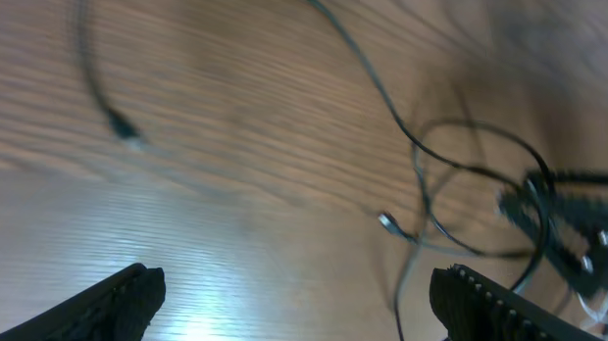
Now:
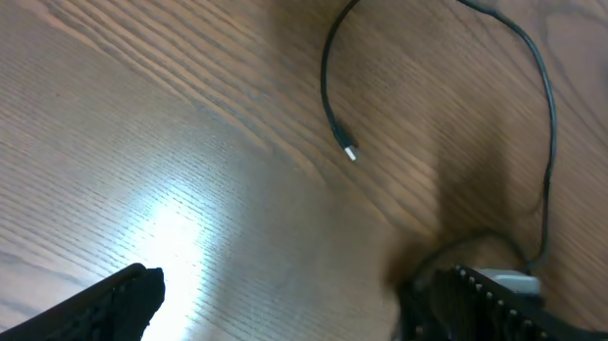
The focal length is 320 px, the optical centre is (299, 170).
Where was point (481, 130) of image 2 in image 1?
[259, 63]
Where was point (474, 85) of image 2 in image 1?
[228, 18]
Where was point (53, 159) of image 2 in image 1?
out of view
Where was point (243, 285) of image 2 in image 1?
hidden
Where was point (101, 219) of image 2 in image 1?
out of view
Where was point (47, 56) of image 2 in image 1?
out of view
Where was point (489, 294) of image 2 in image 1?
on the gripper
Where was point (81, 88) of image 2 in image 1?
out of view
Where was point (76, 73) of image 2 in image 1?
out of view
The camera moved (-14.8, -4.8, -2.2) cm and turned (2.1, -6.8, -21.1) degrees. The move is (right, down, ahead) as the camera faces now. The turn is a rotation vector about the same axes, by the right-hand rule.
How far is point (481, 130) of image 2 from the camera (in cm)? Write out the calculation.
In image 1: (259, 63)
Lens distortion: small
Corrected for the turn = (259, 63) rotated by (-2.1, 6.8, 21.1) degrees = (335, 75)
Disparity in x = 335 − 481 = -146 px
Pixels from centre = 335 − 299 = 36 px
Depth = (focal length × move right − pixels from centre × move ahead) / disparity = (320 × (-14.8) − 36 × (-2.2)) / (-146) = (-4736 − (-79.2)) / (-146) = -4656.8 / (-146) = 31.9 cm
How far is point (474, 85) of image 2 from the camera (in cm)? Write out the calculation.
In image 1: (228, 18)
Lens distortion: small
Corrected for the turn = (228, 18) rotated by (-2.1, 6.8, 21.1) degrees = (322, 25)
Disparity in x = 322 − 474 = -152 px
Pixels from centre = 322 − 299 = 23 px
Depth = (focal length × move right − pixels from centre × move ahead) / disparity = (320 × (-14.8) − 23 × (-2.2)) / (-152) = (-4736 − (-50.6)) / (-152) = -4685.4 / (-152) = 30.8 cm
